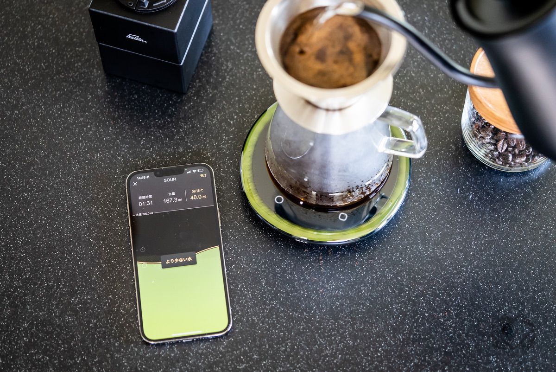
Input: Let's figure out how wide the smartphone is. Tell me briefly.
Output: Somewhere near 73 millimeters.
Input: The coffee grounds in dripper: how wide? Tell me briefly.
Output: Maybe 66 millimeters.
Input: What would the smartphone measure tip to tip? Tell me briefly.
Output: 142 millimeters, roughly.
